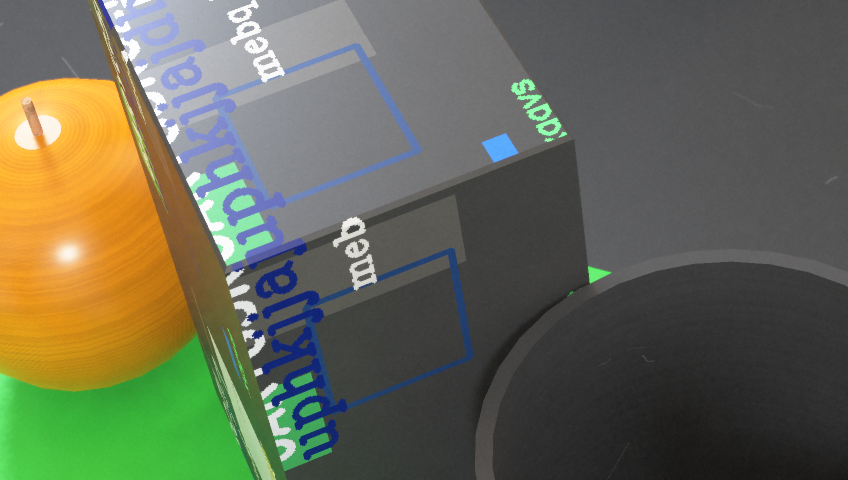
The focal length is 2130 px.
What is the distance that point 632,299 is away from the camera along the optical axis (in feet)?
1.264

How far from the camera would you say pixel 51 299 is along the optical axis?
1.570 ft

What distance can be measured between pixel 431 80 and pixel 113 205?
0.435 feet

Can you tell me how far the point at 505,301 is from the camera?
378 millimetres

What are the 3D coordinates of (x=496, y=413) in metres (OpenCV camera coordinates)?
(0.012, 0.030, 0.365)

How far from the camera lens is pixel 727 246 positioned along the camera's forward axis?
1501mm

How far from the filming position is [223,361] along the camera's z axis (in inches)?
17.34

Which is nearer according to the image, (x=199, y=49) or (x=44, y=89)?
(x=199, y=49)

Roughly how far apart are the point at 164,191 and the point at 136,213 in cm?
6.6

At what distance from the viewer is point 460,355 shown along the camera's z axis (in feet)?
1.259

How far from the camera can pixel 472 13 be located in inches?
14.92

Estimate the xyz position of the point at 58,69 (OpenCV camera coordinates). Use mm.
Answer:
(-294, -137, 1715)

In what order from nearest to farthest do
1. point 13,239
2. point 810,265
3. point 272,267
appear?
point 272,267 → point 810,265 → point 13,239

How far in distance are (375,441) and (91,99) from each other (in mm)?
143

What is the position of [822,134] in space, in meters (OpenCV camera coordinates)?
(0.292, -0.077, 1.561)

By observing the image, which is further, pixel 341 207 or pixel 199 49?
pixel 199 49

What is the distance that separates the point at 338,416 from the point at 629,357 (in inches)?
2.22

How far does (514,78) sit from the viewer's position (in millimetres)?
367

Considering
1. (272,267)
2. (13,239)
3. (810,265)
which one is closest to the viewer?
(272,267)

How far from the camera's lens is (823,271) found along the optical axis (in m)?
0.377

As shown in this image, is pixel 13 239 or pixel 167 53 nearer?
pixel 167 53

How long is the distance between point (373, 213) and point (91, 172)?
0.481 feet

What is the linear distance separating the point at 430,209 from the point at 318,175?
0.020 m
